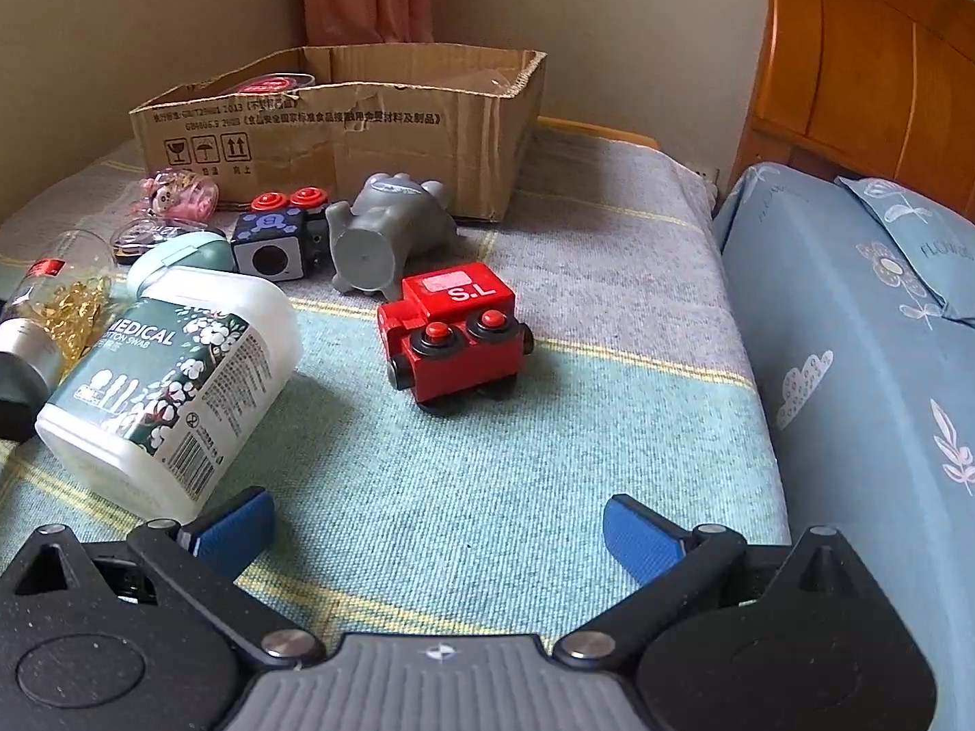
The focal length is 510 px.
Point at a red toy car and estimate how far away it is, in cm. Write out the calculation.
Pixel: (451, 336)
Edge pixels: (387, 354), (520, 322)
Apparent size = √((520 − 387)² + (354 − 322)²) = 137 px
Physical size ≈ 4.9 cm
Depth = focal length × physical size ÷ apparent size = 510 × 4.9 ÷ 137 = 18.2 cm
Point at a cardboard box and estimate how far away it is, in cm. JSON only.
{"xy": [451, 114], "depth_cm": 23.9}
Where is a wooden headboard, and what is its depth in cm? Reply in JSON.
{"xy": [831, 96], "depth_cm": 67.0}
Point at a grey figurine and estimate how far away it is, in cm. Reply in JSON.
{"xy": [398, 219], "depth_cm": 20.8}
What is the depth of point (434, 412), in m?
0.186
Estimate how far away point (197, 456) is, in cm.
13.6
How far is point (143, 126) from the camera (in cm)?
27.2
